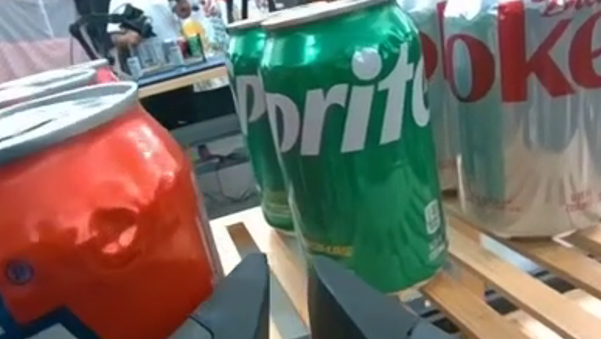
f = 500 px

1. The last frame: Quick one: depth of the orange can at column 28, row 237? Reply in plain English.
About 7.6 cm from the camera.
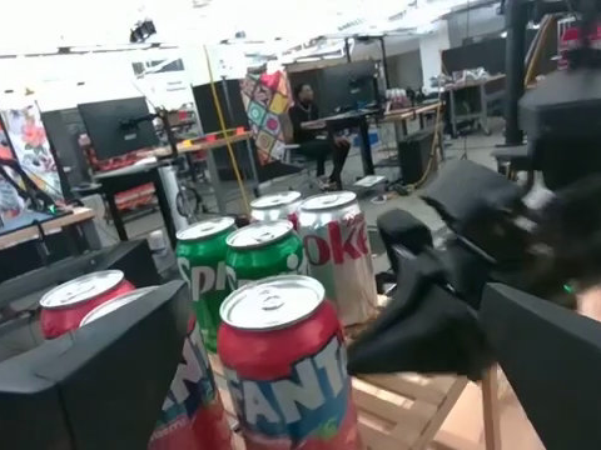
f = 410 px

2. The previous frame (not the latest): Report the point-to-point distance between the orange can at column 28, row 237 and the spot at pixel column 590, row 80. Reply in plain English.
The distance is about 21.7 cm.
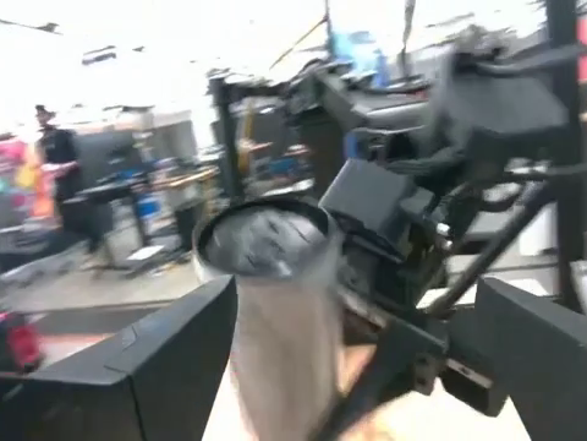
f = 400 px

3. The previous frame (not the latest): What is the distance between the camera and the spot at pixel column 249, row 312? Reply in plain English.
Estimated at 18.3 cm.
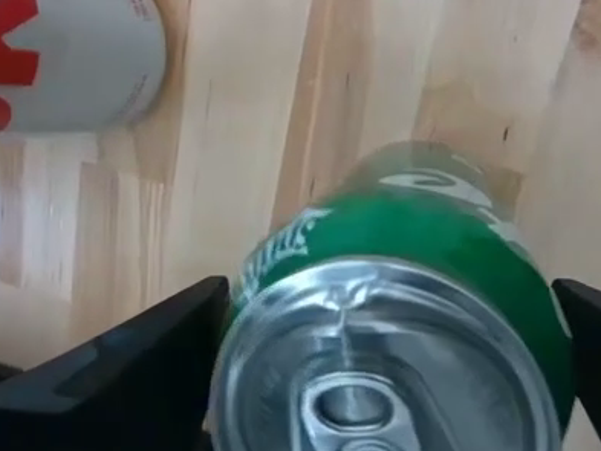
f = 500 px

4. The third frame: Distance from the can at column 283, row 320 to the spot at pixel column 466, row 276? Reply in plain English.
I'd say 53.3 cm.
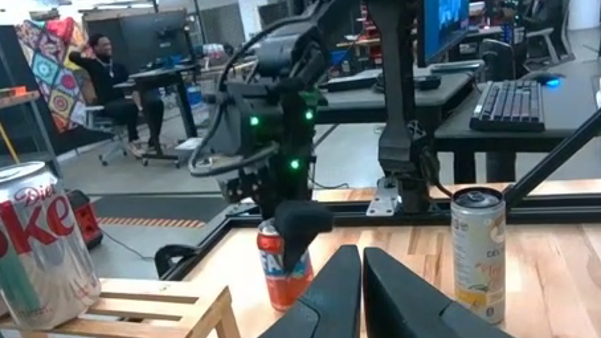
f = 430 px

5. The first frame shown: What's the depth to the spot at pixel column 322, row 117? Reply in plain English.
Depth: 18.9 cm.
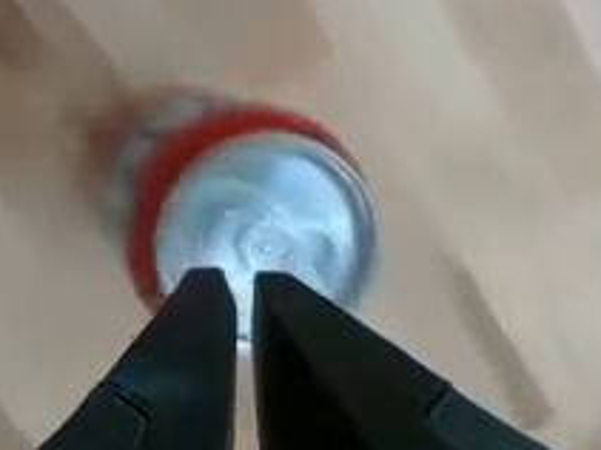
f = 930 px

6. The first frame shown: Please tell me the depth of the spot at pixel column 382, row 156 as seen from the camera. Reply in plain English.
Depth: 19.3 cm.
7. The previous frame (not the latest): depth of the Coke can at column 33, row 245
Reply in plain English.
31.5 cm, roughly.
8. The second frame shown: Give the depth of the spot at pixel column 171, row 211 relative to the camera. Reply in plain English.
350.2 cm from the camera.
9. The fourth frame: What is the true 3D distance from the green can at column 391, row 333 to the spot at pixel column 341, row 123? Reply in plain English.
It's about 12.3 cm.
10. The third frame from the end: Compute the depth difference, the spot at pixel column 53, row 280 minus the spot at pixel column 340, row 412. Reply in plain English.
Just about 16.0 cm.
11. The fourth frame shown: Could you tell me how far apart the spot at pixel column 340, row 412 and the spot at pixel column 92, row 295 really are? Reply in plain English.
Close to 18.7 cm.
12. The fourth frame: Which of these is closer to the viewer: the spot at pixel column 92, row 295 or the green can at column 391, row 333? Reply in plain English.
Pretty sure it's the green can at column 391, row 333.
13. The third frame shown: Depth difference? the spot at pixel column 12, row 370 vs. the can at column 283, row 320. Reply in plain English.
My estimate is 239.6 cm.
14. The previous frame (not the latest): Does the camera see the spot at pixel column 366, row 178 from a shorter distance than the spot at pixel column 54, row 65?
Yes.
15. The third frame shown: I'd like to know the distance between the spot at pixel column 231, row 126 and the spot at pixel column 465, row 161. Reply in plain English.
98.4 cm
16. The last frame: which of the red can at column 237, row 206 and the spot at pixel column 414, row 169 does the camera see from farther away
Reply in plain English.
The spot at pixel column 414, row 169.
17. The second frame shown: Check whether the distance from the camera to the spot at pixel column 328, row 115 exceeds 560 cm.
No.
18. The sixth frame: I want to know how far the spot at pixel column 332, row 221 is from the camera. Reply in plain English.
I'd say 22.5 cm.
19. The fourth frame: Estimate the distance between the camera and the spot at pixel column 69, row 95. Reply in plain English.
Close to 15.0 cm.
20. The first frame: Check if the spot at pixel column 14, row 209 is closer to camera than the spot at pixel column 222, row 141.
Yes.
